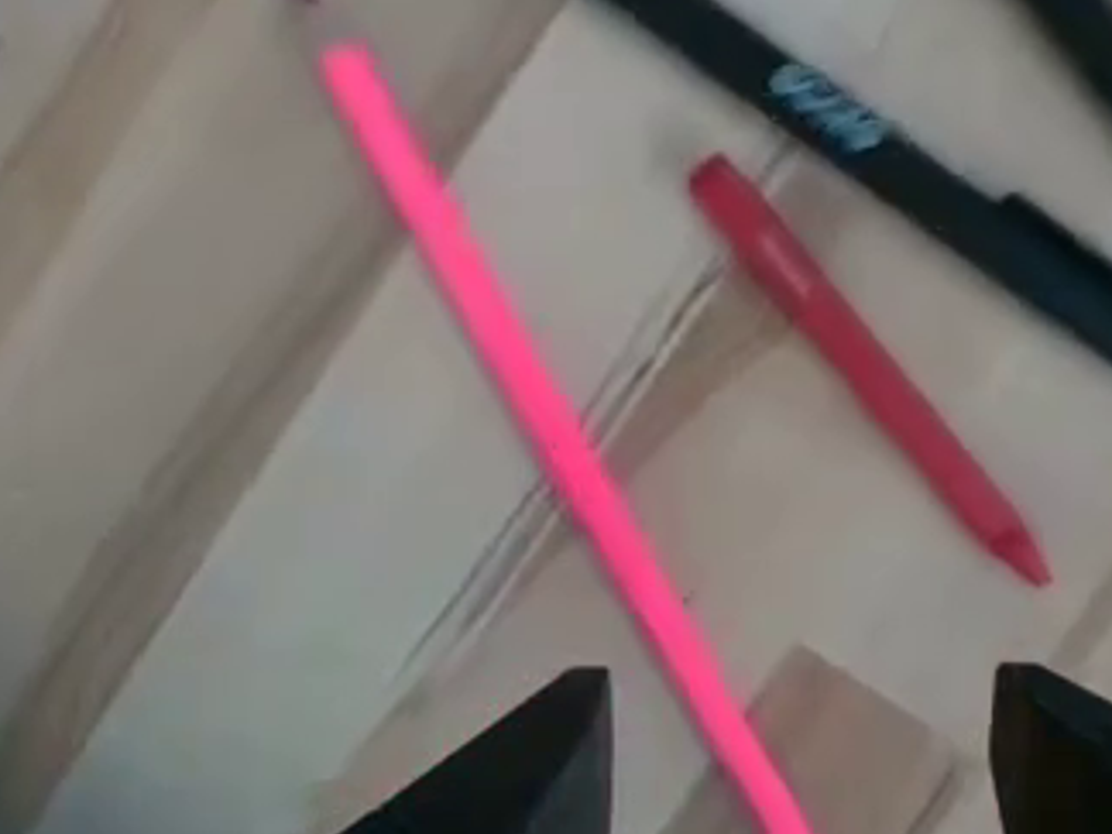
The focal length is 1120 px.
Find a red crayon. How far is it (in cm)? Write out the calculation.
Position in the image: (770, 248)
Edges: (700, 166), (1040, 584)
Apparent size = √((1040 − 700)² + (584 − 166)²) = 539 px
Actual size ≈ 8.6 cm
Distance = focal length × actual size / apparent size = 1120 × 8.6 / 539 = 17.9 cm
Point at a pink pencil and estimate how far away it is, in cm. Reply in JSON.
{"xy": [351, 73], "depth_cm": 16.8}
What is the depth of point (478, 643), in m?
0.182
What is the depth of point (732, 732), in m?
0.186
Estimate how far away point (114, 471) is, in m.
0.175
